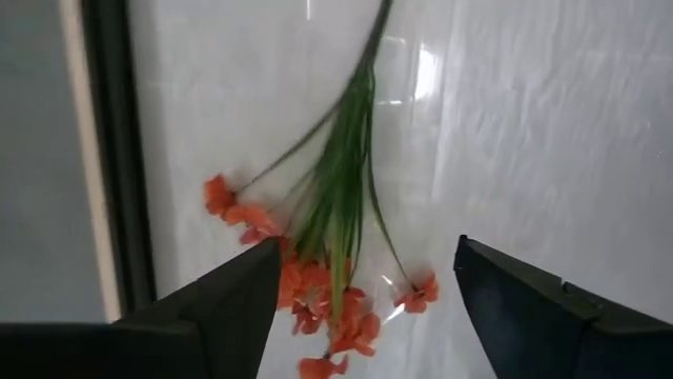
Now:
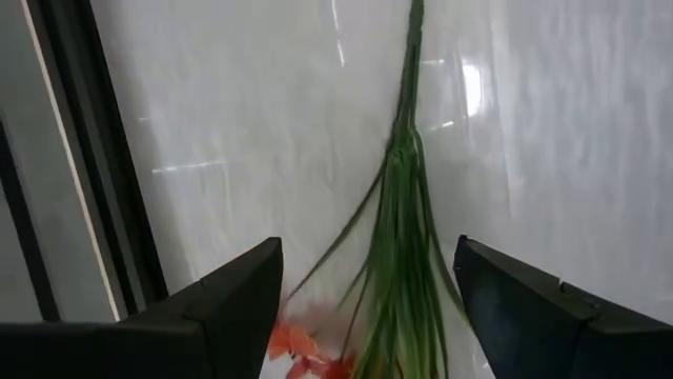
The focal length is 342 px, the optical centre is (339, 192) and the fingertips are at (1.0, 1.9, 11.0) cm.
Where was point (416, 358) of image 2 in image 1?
[341, 237]
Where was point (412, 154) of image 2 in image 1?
[367, 89]
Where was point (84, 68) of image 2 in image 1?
out of view
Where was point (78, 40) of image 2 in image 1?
out of view
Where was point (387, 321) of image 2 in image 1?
[324, 206]
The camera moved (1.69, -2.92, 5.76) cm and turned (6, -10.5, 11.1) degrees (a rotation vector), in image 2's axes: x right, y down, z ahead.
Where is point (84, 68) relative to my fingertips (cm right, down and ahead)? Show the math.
In image 1: out of view, so can't triangulate
Estimated depth ≈ 17.7 cm
Right of the camera ≈ -13.4 cm
Down from the camera ≈ -6.5 cm
From the fingertips = (right, down, depth) − fingertips = (-13.4, -6.5, 17.7) − (1.0, 1.9, 11.0) = (-14.4, -8.4, 6.7) cm
Between the fingers? no
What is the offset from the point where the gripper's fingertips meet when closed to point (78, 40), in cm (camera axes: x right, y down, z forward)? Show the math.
In image 1: out of view, so can't triangulate
Estimated depth ≈ 17.5 cm
Right of the camera ≈ -13.6 cm
Down from the camera ≈ -7.9 cm
From the fingertips = (right, down, depth) − fingertips = (-13.6, -7.9, 17.5) − (1.0, 1.9, 11.0) = (-14.6, -9.8, 6.5) cm
Between the fingers? no
